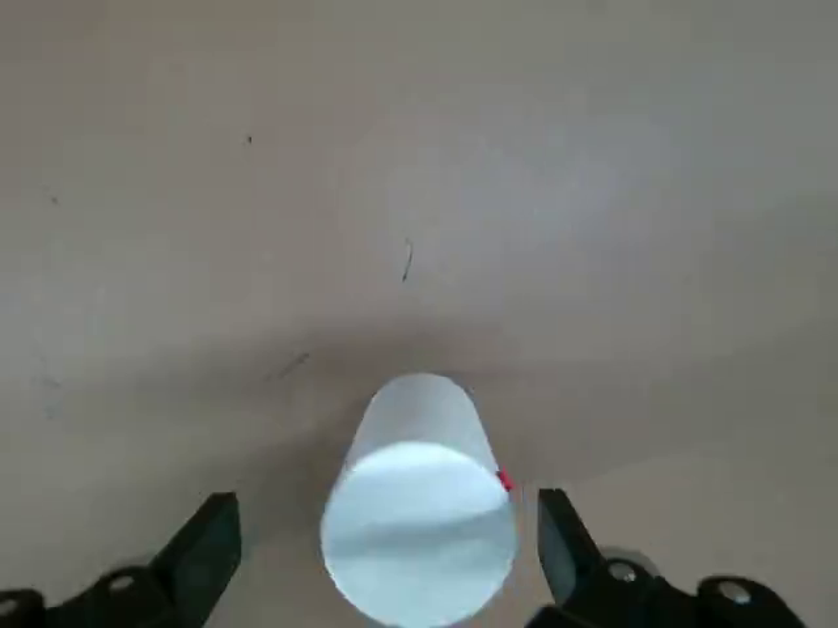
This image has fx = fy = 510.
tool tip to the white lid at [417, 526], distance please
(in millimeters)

15mm.

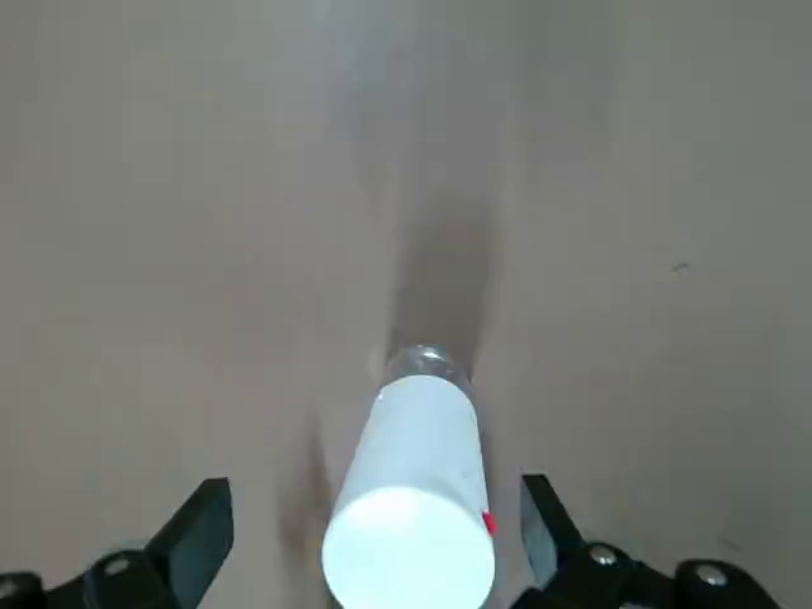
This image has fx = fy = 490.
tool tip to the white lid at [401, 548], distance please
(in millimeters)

25mm.

